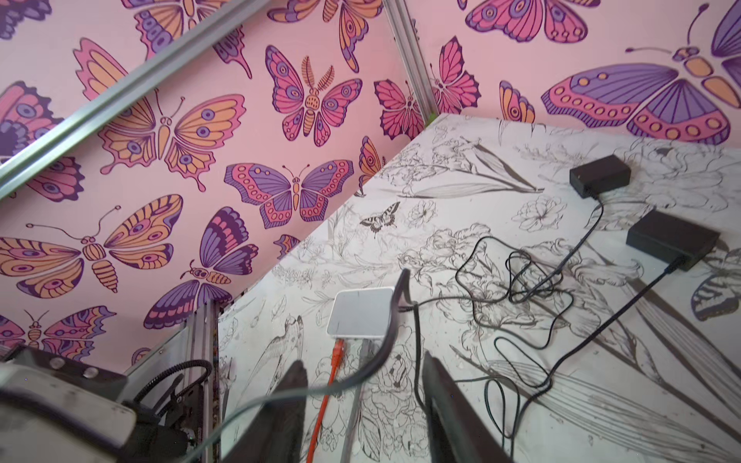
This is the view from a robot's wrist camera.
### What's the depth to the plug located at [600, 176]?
~0.320 meters.

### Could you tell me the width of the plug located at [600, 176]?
~0.039 meters.

